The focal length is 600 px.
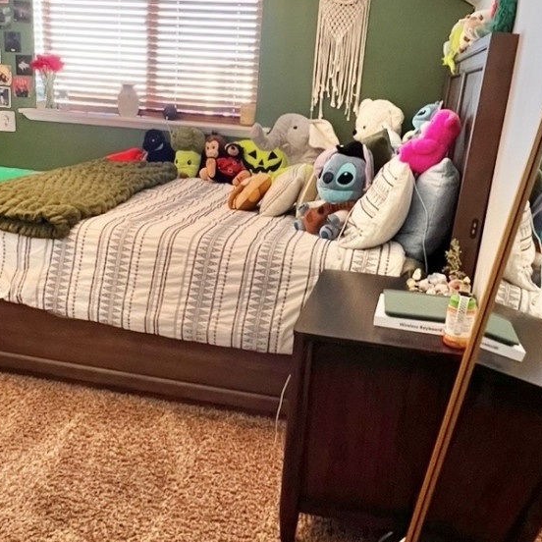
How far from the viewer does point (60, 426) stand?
2123 mm

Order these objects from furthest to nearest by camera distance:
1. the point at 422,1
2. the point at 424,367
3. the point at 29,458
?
the point at 422,1, the point at 29,458, the point at 424,367

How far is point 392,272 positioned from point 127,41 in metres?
2.76

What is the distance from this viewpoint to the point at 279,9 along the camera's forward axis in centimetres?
374

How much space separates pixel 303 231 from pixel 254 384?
0.67 metres

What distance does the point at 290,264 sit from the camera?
2177mm

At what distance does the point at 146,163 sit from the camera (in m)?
3.56

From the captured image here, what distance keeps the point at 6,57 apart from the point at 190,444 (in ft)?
10.7

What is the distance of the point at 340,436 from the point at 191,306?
876 mm

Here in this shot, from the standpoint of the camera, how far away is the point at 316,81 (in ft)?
12.5

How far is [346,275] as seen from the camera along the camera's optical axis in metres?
1.98

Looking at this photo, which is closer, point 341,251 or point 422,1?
point 341,251

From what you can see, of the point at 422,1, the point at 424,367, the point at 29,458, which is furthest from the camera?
the point at 422,1

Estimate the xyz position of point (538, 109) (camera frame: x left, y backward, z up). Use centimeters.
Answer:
(-64, -150, 39)

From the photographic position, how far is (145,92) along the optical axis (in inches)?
159

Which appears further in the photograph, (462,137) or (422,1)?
(422,1)

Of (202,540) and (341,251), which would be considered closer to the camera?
(202,540)

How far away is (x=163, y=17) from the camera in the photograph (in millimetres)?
3882

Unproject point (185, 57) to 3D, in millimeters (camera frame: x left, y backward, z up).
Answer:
(571, -3925, 1394)

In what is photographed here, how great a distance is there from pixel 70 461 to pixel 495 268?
147 cm

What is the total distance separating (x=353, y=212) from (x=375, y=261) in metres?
0.28

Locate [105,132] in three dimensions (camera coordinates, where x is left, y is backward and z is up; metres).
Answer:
(1.15, -4.10, 0.96)

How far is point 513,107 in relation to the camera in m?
1.80
